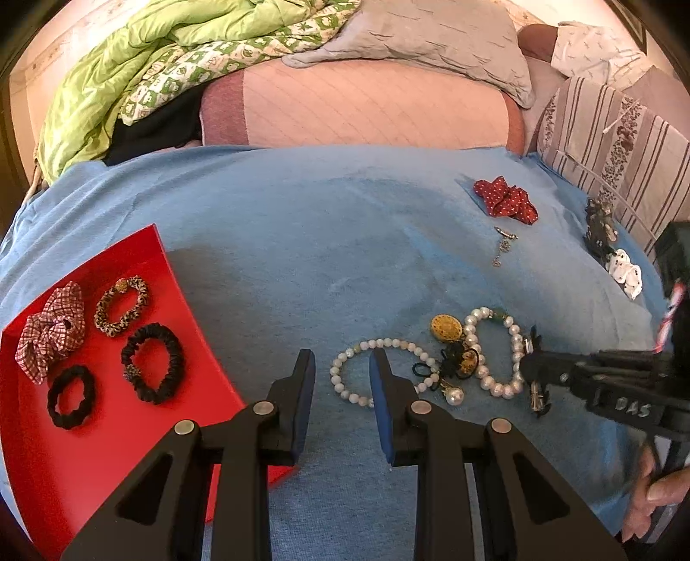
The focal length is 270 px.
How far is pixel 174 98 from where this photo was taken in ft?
1.143

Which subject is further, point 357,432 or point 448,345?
point 448,345

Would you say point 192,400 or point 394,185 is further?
point 394,185

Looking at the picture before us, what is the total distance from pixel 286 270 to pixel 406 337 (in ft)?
0.357

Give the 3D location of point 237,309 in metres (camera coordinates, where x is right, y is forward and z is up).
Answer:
(-0.078, 0.185, -0.016)

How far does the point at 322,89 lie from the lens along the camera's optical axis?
0.399 metres

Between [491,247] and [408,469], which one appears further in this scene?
[491,247]

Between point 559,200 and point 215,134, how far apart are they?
27.47 inches

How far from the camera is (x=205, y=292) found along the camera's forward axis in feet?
0.635

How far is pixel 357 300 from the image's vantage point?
0.199m

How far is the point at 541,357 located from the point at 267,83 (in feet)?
1.843

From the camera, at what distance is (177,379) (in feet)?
0.443

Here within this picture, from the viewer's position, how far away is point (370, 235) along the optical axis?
0.825 ft

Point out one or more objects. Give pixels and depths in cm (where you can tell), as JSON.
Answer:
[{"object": "large bracelet", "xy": [496, 350]}, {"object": "small chain", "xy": [503, 246]}, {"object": "blue cloth", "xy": [302, 242], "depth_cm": 24.0}, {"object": "red dotted scrunchie", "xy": [505, 199], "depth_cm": 28.8}, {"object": "smaller white bead bracelet", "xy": [396, 344]}, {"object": "gold filigree disc", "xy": [447, 328], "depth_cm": 18.2}]

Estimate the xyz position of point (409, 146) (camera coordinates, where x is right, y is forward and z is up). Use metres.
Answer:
(0.132, 0.463, 0.280)

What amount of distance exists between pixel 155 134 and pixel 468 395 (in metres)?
0.667

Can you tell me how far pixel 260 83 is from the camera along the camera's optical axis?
0.371 meters

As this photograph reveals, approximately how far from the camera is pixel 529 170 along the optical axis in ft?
1.501
